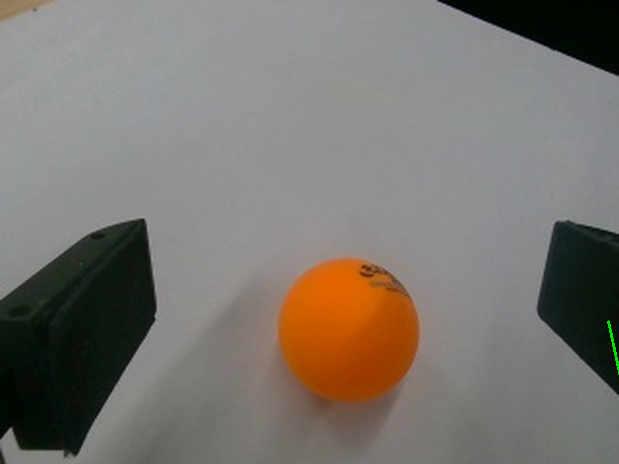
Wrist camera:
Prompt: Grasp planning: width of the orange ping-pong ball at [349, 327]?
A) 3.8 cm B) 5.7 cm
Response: A

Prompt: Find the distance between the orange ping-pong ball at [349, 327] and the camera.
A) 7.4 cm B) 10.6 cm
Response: B

